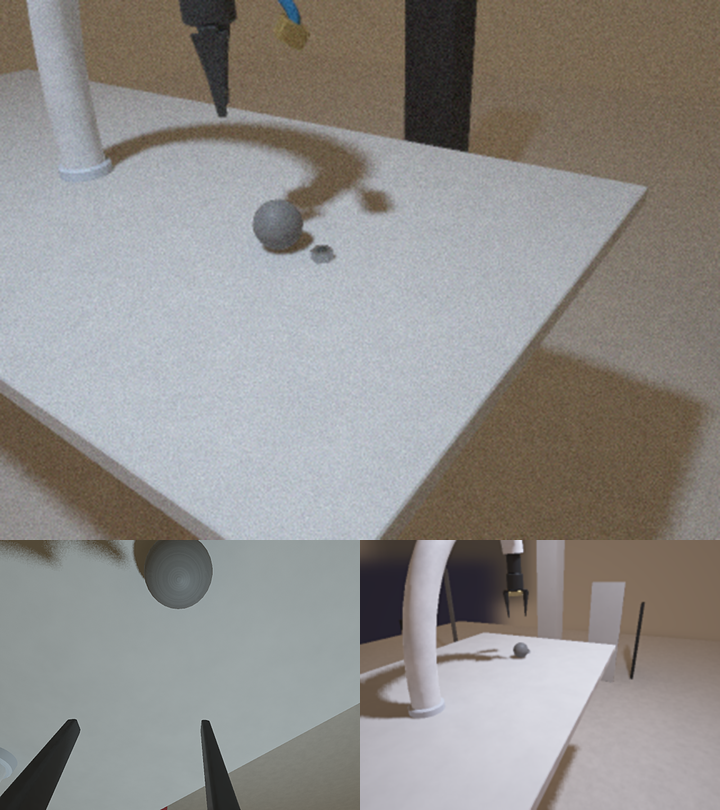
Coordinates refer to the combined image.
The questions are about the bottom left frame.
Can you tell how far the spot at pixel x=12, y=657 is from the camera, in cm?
29.2

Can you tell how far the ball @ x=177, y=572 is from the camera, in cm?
17.7

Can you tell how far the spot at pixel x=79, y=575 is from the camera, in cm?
23.7

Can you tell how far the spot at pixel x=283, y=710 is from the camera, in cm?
35.9

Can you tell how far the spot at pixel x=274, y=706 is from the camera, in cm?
35.4

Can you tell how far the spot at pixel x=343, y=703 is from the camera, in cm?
35.3

